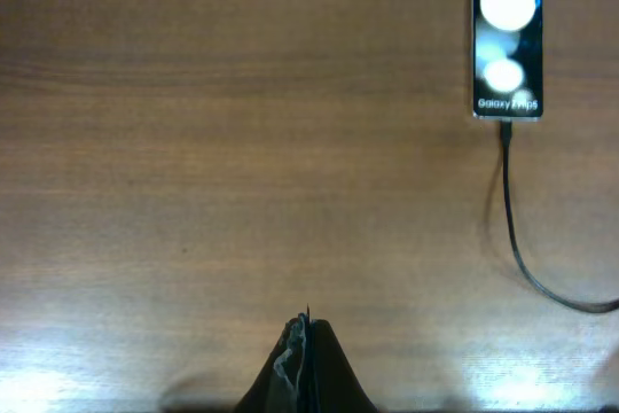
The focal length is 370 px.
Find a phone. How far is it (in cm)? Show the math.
Position in the image: (507, 18)
Edge pixels: (473, 60), (542, 60)
Apparent span = 542 - 473 = 69 px
Actual span ≈ 7.0 cm
Distance from the camera = focal length * actual span / apparent span = 370 * 7.0 / 69 = 37.5 cm
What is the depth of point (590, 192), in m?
0.371
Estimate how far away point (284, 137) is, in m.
0.367
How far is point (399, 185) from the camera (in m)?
0.367
